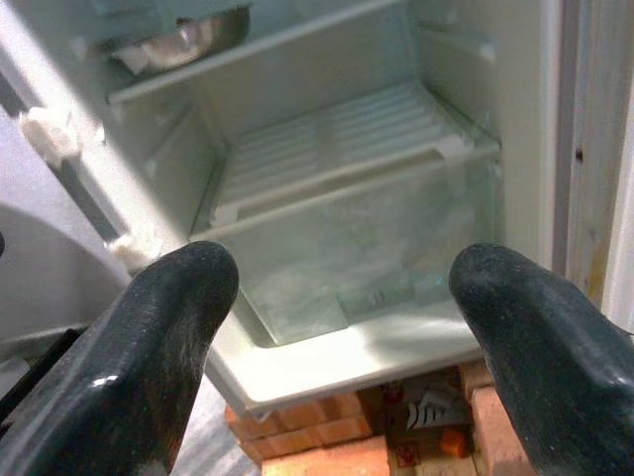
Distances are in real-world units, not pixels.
pixel column 369, row 135 to pixel column 487, row 404 straight line: 14.9in
distance between pixel column 546, row 315 and pixel column 282, row 284: 19.6in
deeper object, pixel column 546, row 315 vs pixel column 526, row 128: pixel column 526, row 128
depth at pixel column 487, row 404: 20.3in
